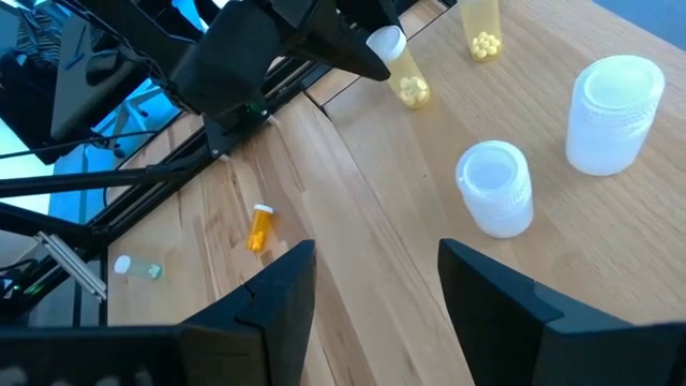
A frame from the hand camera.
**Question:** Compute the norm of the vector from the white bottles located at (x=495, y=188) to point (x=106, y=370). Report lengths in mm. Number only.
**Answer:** 158

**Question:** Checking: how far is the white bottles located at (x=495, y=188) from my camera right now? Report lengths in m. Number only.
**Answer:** 0.161

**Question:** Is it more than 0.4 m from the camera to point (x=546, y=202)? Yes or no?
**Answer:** No

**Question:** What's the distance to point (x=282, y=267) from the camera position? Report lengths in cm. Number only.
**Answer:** 8.4

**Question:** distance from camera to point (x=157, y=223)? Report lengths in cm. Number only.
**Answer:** 61.1

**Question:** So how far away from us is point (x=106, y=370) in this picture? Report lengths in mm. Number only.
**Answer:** 36

